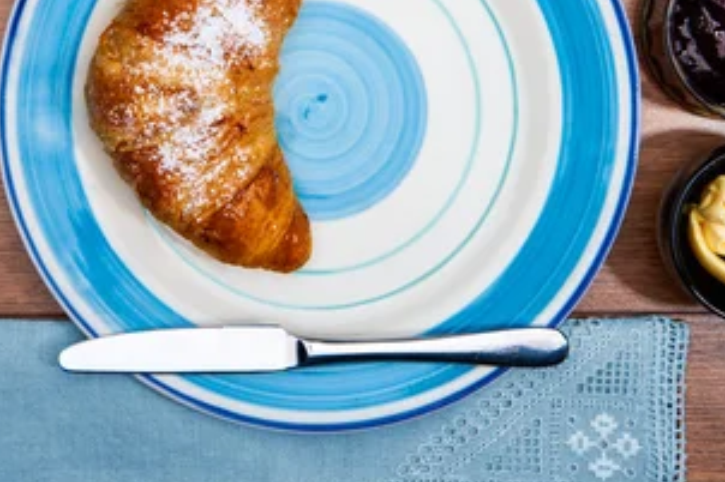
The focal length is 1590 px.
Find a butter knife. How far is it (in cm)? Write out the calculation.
Pixel: (301, 351)
Endpoints: (61, 356), (565, 346)
Apparent size = sqrt((565 - 61)^2 + (356 - 346)^2) = 504 px
True size ≈ 21.2 cm
Depth = focal length * true size / apparent size = 1590 * 21.2 / 504 = 66.9 cm
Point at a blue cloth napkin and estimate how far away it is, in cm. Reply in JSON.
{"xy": [186, 456], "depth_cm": 70.6}
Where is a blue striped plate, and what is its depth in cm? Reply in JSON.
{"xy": [368, 99], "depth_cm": 70.2}
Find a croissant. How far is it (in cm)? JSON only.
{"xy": [212, 85], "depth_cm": 65.0}
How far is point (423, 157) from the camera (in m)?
0.700
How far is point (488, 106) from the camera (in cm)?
70.0
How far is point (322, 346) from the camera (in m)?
0.671
